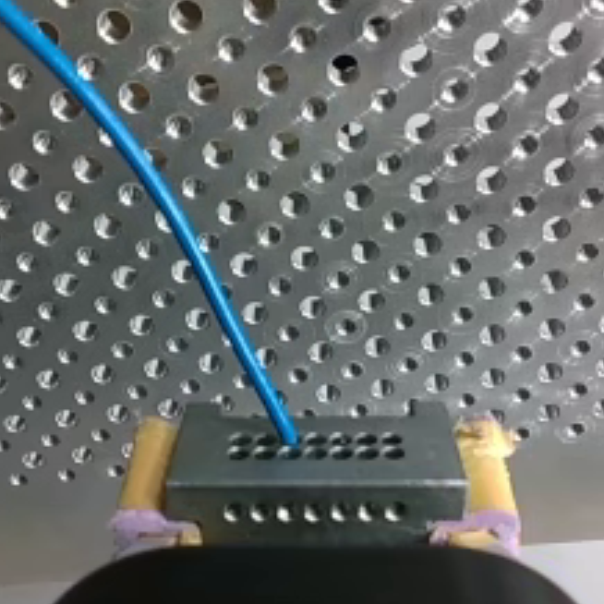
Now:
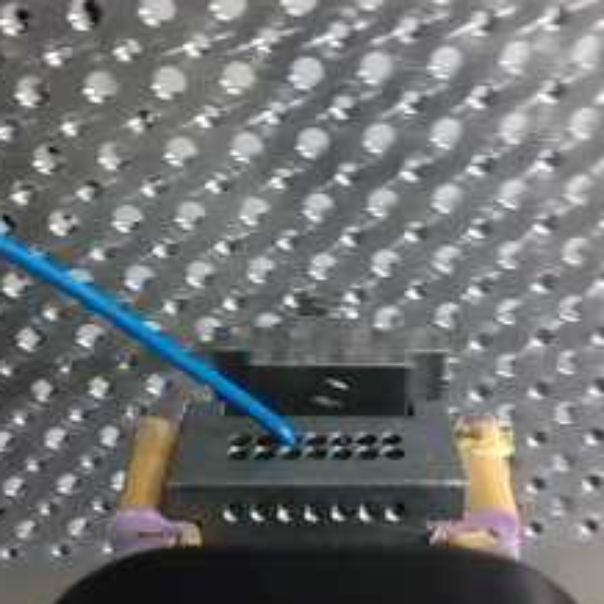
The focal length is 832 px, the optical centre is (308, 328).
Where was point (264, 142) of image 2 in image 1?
out of view
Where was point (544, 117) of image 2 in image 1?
out of view
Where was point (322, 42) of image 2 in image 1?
out of view
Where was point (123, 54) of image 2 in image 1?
out of view
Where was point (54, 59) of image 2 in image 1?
out of view
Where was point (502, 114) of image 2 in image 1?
out of view
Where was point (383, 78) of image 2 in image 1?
out of view
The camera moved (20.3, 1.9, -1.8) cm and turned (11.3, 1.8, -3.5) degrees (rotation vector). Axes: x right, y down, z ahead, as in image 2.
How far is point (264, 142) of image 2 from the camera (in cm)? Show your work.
In image 1: out of view, so can't triangulate
Depth ≈ 24.9 cm
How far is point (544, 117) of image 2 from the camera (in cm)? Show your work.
In image 1: out of view, so can't triangulate
Depth ≈ 24.4 cm
